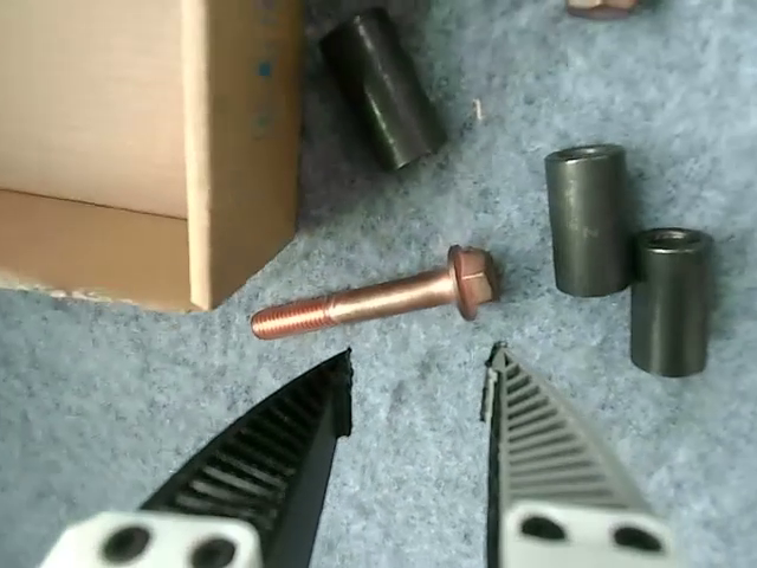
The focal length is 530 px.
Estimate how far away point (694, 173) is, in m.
0.129
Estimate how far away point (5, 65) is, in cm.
15.4
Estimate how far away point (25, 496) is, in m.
0.227
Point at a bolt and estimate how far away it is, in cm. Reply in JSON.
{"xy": [367, 299], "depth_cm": 15.3}
